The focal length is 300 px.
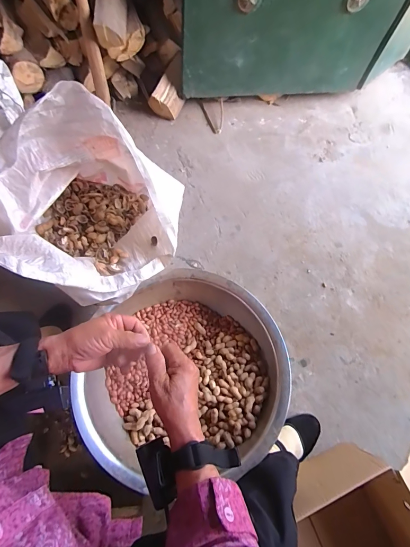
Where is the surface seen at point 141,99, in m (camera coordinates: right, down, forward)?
(-0.224, -0.615, 1.079)

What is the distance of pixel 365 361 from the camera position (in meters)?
0.738

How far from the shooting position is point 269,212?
0.941 meters

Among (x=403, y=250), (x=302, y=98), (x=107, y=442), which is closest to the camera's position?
(x=107, y=442)

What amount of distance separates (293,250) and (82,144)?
2.023 feet

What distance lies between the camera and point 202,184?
3.188 ft

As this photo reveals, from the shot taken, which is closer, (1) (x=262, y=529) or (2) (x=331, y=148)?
(1) (x=262, y=529)

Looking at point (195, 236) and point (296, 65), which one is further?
point (296, 65)

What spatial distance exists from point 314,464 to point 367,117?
3.734 feet

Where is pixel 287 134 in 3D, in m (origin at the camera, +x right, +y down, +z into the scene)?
(0.292, -0.493, 1.079)

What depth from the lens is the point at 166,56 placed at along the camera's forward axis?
1035 mm

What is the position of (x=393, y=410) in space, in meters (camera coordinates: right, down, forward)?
(0.444, 0.323, 0.718)

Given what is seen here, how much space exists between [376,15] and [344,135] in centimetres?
32.6

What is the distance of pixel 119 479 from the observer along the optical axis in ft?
1.734

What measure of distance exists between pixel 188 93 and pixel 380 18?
0.605 metres

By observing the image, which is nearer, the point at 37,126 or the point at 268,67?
the point at 37,126

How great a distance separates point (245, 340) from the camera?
723 mm

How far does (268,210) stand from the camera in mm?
942

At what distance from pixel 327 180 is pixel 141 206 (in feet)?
2.183

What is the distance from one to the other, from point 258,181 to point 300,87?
0.390m

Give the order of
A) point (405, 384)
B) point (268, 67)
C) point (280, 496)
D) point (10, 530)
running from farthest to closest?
point (268, 67), point (405, 384), point (280, 496), point (10, 530)

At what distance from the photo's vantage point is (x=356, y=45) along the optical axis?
0.960 metres

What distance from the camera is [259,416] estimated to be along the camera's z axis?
63.6cm
